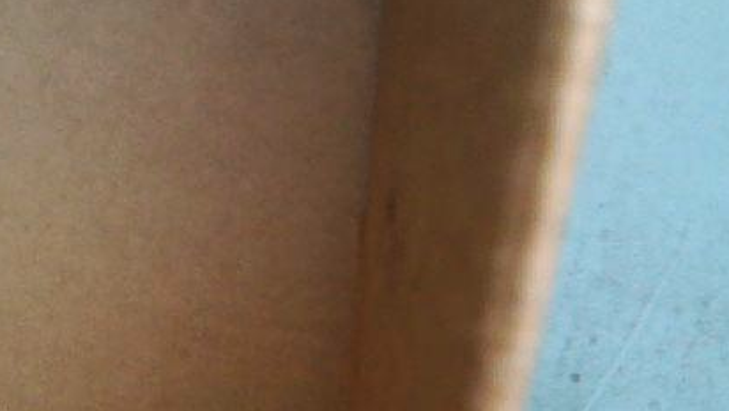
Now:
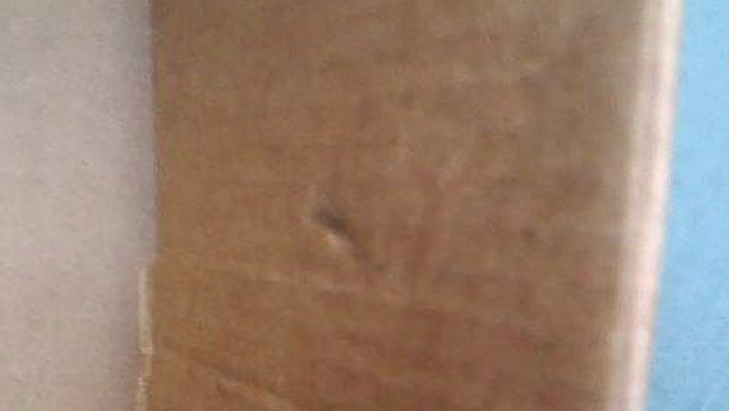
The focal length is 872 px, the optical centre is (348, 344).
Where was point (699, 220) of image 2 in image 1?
[643, 133]
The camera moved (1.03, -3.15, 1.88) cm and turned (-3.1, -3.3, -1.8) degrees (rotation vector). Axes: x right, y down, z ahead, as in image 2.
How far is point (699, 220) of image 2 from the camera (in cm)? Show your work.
Match in image 1: (643, 133)
Lens distortion: small
With the camera's turn undone = (643, 133) rotated by (3.1, 3.3, 1.8) degrees = (713, 88)
Parallax in y = 88 - 220 = -132 px
Pixels from centre = 88 - 344 = -256 px
Depth = (focal length * move down - pixels from centre * move ahead) / parallax = (872 * (-3.15) - (-256) * 1.88) / (-132) = (-2746.8 - (-481.28)) / (-132) = -2265.52 / (-132) = 17.2 cm
